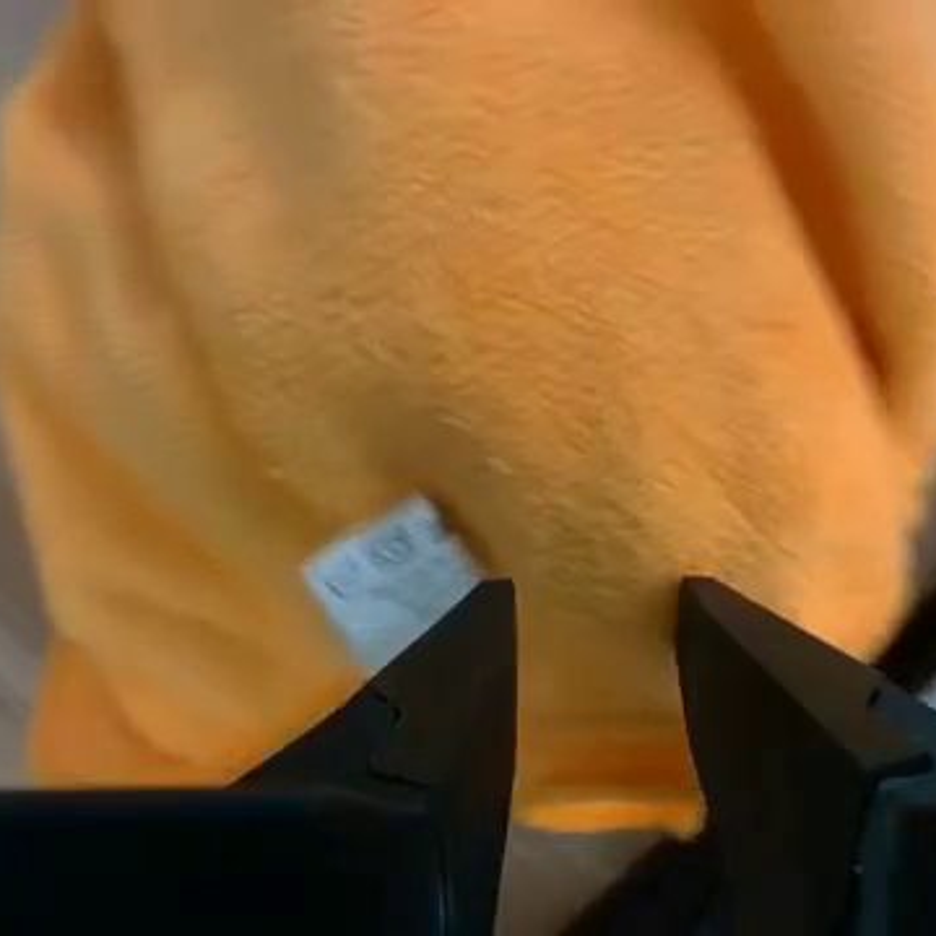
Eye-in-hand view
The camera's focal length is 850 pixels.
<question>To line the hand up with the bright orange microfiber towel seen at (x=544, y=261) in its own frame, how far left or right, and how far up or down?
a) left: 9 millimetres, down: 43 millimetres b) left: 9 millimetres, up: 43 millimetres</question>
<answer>b)</answer>
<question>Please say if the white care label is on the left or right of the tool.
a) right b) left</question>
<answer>b)</answer>
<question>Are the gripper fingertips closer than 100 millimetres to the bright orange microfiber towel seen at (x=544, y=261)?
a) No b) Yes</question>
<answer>b)</answer>
